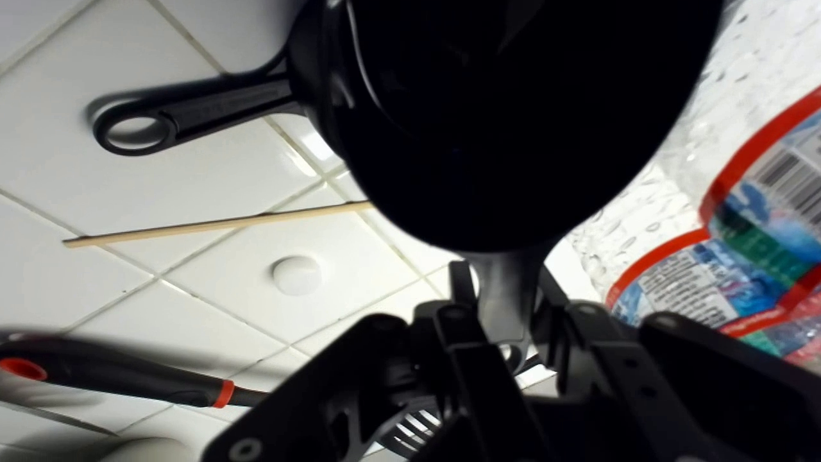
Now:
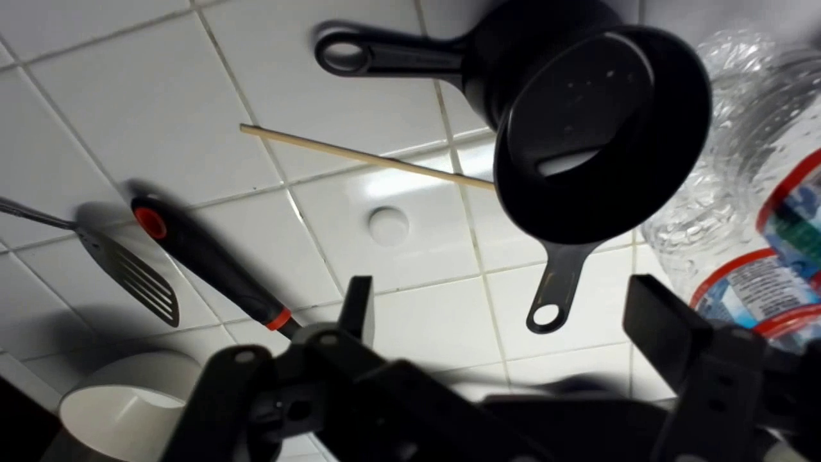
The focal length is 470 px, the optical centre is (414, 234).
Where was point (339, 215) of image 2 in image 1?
[236, 282]
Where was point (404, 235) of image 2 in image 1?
[318, 276]
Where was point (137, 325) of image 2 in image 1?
[83, 439]
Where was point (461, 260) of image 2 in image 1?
[394, 275]
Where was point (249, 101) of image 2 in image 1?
[58, 217]
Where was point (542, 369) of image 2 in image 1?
hidden
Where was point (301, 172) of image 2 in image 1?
[168, 259]
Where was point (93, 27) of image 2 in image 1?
out of view
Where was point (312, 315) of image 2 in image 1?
[262, 368]
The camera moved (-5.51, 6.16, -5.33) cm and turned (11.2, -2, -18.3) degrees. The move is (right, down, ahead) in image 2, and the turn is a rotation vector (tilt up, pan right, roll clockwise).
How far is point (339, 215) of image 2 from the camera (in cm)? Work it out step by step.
In image 1: (236, 282)
Lens distortion: small
Corrected for the turn = (236, 282) rotated by (-11.2, 2, 18.3) degrees = (229, 317)
Parallax in x = 229 − 339 = -110 px
Pixels from centre = 229 − 414 = -185 px
Depth = (focal length × move right − pixels from centre × move ahead) ÷ parallax = (470 × (-5.51) − (-185) × (-5.33)) ÷ (-110) = (-2589.7 − 986.05) ÷ (-110) = -3575.75 ÷ (-110) = 32.5 cm
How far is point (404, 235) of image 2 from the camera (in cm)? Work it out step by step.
In image 1: (318, 276)
Lens distortion: small
Corrected for the turn = (318, 276) rotated by (-11.2, 2, 18.3) degrees = (309, 338)
Parallax in y = 338 − 235 = 103 px
Pixels from centre = 338 − 234 = 104 px
Depth = (focal length × move down − pixels from centre × move ahead) ÷ parallax = (470 × 6.16 − 104 × (-5.33)) ÷ 103 = (2895.2 − (-554.32)) ÷ 103 = 3449.52 ÷ 103 = 33.5 cm
